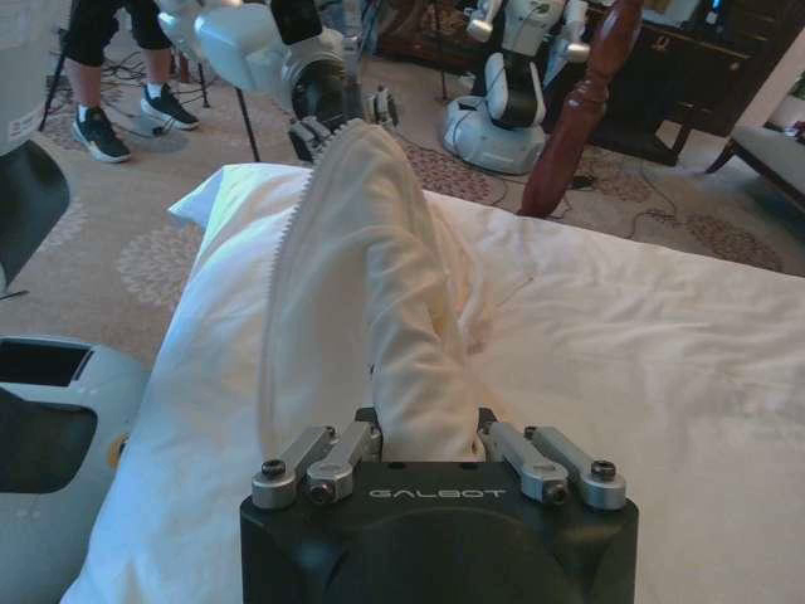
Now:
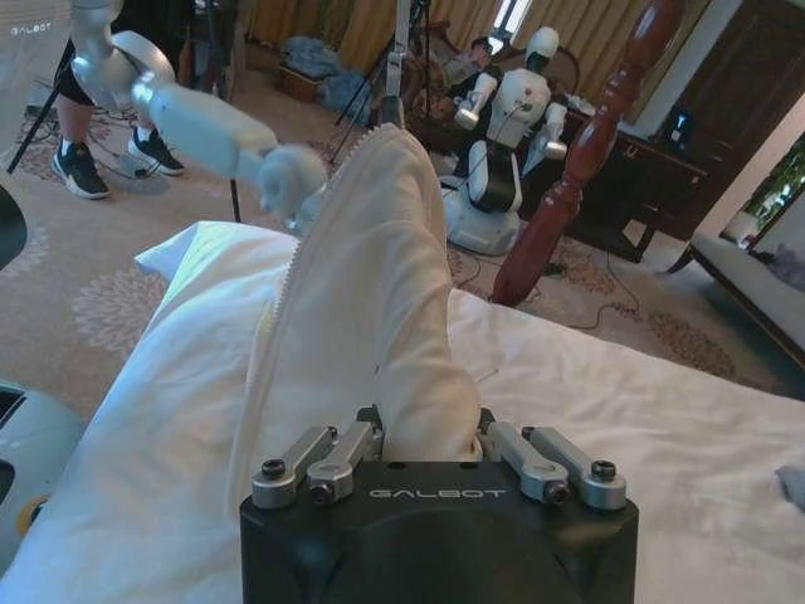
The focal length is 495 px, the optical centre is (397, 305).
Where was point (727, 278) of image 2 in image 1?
[773, 171]
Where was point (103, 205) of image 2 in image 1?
[128, 168]
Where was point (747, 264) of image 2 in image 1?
[796, 153]
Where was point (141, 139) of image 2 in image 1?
[153, 95]
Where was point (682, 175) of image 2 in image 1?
[719, 62]
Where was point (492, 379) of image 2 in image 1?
[527, 287]
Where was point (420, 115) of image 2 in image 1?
[430, 34]
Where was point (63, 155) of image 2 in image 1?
[82, 122]
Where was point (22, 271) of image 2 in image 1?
[65, 239]
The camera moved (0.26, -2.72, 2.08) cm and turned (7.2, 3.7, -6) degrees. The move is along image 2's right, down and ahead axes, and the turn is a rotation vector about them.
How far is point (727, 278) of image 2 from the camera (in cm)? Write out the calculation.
Same point in image 1: (773, 171)
Lens distortion: small
Corrected for the turn = (773, 171) rotated by (-7.2, -3.7, 6) degrees = (726, 276)
Shift in y = 276 - 278 = -2 px, too small to triangulate
Depth: about 333.8 cm
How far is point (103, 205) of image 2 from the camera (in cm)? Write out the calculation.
Same point in image 1: (128, 168)
Lens distortion: small
Corrected for the turn = (128, 168) rotated by (-7.2, -3.7, 6) degrees = (107, 200)
Shift in y = 200 - 205 = -5 px, too small to triangulate
Depth: about 188.5 cm
